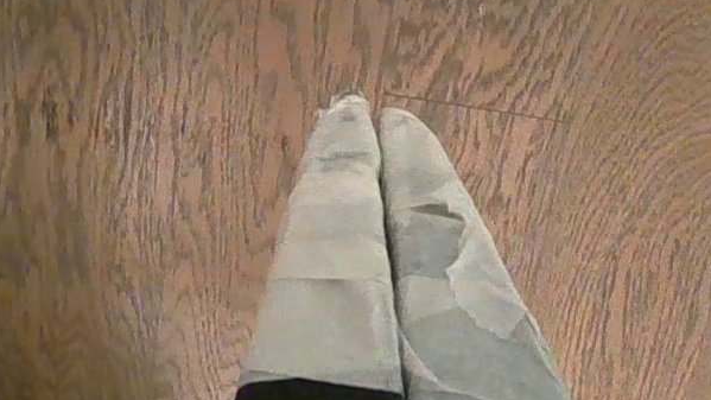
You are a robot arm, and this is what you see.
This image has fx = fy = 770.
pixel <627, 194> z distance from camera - 57.7 centimetres
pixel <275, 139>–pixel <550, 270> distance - 22.7 centimetres
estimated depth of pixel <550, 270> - 58.4 centimetres
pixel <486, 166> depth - 56.3 centimetres
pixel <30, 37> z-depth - 51.3 centimetres
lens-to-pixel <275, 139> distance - 54.4 centimetres
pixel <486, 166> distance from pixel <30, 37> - 33.7 centimetres
